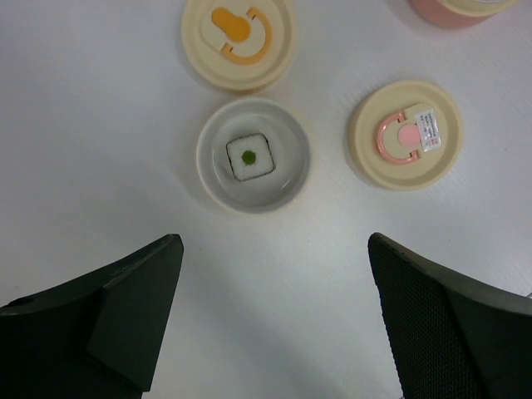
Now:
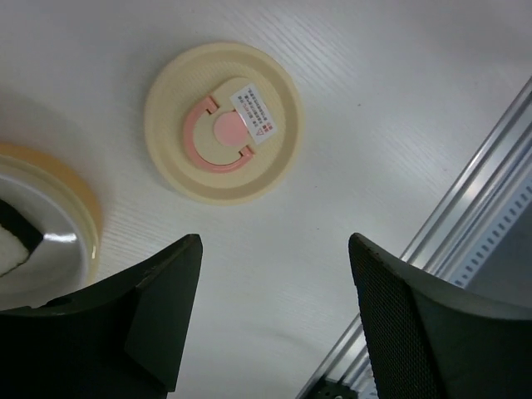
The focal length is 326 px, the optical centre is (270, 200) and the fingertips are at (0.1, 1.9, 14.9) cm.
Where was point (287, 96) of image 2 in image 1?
[453, 125]
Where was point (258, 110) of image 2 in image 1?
[431, 128]
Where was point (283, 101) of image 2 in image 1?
[448, 128]
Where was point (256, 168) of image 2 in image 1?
[417, 169]
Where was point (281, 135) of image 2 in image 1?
[442, 150]
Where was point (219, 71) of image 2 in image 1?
[413, 97]
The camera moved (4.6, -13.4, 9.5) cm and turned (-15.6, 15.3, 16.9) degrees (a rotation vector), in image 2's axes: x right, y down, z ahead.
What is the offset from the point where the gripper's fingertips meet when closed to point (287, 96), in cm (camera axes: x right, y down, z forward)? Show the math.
In image 1: (453, 125)
Lens distortion: small
Without the rotation = (453, 125) rotated by (15.6, -15.3, -16.9) degrees = (325, -4)
Parallax in y = -4 - 96 = -100 px
Pixels from centre = -4 - 200 = -204 px
Depth = (focal length * move down - pixels from centre * move ahead) / parallax = (326 * (-13.4) - (-204) * 9.5) / (-100) = (-4368.4 - (-1938)) / (-100) = -2430.4 / (-100) = 24.3 cm
Right of the camera = (x - centre x) * depth / focal length = (287 - 270) * 24.3 / 326 = 1.3 cm
Down from the camera = (y - centre y) * depth / focal length = (96 - 200) * 24.3 / 326 = -7.8 cm
Offset = (right, down, depth) - fingertips = (1.3, -7.8, 24.3) - (0.1, 1.9, 14.9) = (1.2, -9.7, 9.4) cm
Is that point where the fingertips would close? no
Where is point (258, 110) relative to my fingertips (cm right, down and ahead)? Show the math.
In image 1: (431, 128)
Lens distortion: small
Without the rotation = (431, 128) rotated by (15.6, -15.3, -16.9) degrees = (305, 4)
Parallax in y = 4 - 110 = -106 px
Pixels from centre = 4 - 200 = -196 px
Depth = (focal length * move down - pixels from centre * move ahead) / parallax = (326 * (-13.4) - (-196) * 9.5) / (-106) = (-4368.4 - (-1862)) / (-106) = -2506.4 / (-106) = 23.6 cm
Right of the camera = (x - centre x) * depth / focal length = (258 - 270) * 23.6 / 326 = -0.9 cm
Down from the camera = (y - centre y) * depth / focal length = (110 - 200) * 23.6 / 326 = -6.5 cm
Offset = (right, down, depth) - fingertips = (-0.9, -6.5, 23.6) - (0.1, 1.9, 14.9) = (-1.0, -8.4, 8.7) cm
Is that point where the fingertips would close? no
